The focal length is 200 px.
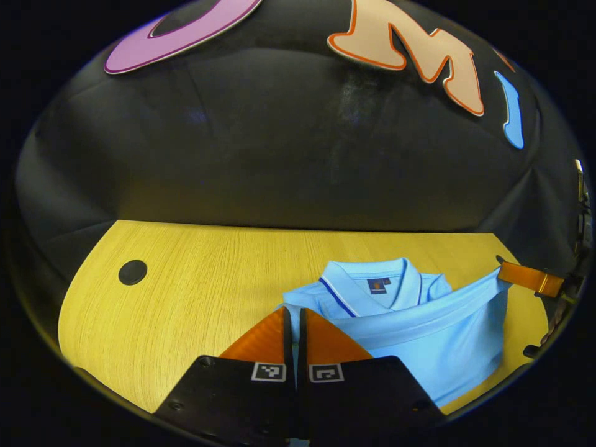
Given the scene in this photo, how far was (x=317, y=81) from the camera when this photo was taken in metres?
0.172

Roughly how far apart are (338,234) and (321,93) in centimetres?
25.6

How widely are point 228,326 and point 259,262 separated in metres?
0.112

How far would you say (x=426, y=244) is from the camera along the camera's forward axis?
0.342m

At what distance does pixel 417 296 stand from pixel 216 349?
0.265 meters

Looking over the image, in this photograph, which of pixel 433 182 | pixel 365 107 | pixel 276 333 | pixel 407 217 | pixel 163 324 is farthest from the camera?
pixel 407 217

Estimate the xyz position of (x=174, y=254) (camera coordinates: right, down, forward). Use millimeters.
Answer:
(-185, 53, 253)

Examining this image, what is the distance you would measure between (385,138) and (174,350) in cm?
39.0

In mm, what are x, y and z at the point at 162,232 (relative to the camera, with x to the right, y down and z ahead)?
(-236, 17, 286)

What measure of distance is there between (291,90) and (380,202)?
0.765 feet

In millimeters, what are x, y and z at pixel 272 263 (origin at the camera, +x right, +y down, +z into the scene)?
(-35, 64, 270)

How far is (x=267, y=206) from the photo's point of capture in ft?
0.947

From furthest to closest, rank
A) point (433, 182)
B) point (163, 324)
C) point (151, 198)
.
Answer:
point (433, 182) > point (151, 198) > point (163, 324)

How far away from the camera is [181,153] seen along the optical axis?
211 millimetres

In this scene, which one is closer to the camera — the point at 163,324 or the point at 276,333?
the point at 276,333

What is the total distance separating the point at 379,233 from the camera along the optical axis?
357 mm

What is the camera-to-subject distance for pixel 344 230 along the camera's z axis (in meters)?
0.351

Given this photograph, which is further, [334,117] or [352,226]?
[352,226]

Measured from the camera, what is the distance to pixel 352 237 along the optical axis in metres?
0.342

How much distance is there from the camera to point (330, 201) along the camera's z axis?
0.295 metres

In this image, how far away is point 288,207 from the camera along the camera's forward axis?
0.968 feet

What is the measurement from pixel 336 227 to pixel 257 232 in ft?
0.437

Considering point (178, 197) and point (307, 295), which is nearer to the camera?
point (307, 295)
